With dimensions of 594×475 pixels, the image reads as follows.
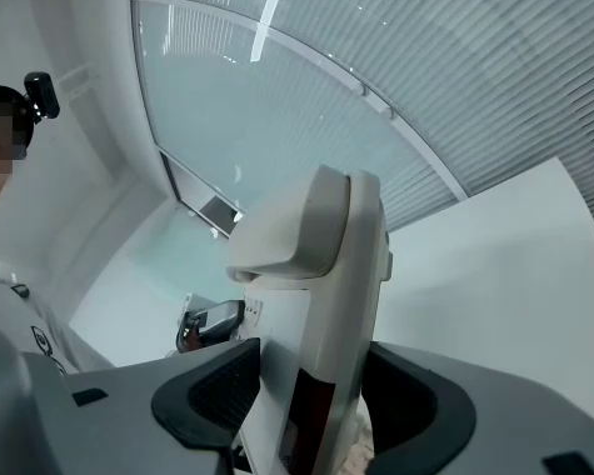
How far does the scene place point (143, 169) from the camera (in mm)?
1754

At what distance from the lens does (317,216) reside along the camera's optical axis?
8.2 cm

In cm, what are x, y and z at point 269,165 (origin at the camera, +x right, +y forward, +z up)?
(-12.1, 79.5, 31.3)

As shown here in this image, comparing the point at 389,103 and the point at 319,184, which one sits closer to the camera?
the point at 319,184

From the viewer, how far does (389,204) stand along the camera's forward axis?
2.025 feet

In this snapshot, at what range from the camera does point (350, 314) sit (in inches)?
2.98

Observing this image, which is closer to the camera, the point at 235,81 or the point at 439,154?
the point at 439,154

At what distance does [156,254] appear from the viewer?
1744mm

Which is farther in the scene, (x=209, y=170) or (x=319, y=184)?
(x=209, y=170)

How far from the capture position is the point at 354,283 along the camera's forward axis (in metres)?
0.08

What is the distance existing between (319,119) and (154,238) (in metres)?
2.06

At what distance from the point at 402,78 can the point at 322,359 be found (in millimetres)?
558

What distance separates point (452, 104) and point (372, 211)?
50.0cm

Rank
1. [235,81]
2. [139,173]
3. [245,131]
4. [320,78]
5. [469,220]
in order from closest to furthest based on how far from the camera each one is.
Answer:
[469,220] → [320,78] → [235,81] → [245,131] → [139,173]

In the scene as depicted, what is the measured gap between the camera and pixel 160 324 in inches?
61.11

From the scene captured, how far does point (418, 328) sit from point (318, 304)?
1.227 feet

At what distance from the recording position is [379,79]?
36.3 cm

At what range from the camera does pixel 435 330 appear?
281mm

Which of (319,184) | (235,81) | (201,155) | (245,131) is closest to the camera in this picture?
(319,184)

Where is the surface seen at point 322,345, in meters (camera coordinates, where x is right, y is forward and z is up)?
(0.011, 0.076, -0.048)

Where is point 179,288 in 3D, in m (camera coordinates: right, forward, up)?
(-1.198, 1.724, -0.503)

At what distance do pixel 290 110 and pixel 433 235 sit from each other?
1.869 feet

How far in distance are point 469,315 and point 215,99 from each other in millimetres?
1014
